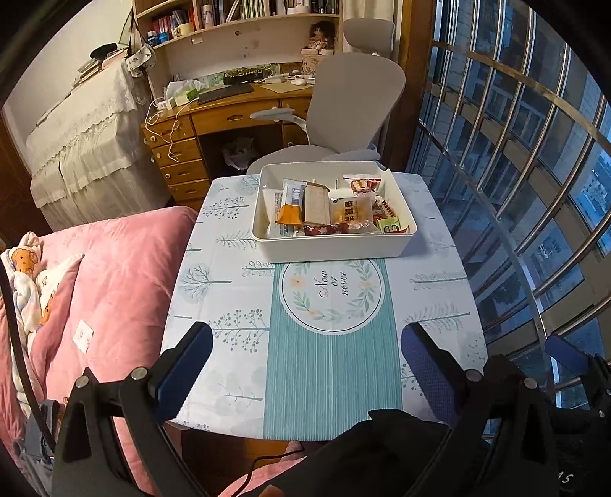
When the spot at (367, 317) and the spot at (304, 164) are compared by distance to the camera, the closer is the spot at (367, 317).
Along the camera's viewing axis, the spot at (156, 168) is 1.309 m out.
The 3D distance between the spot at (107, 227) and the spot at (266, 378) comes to 0.962 m.
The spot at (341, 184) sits 0.601 m from the camera.
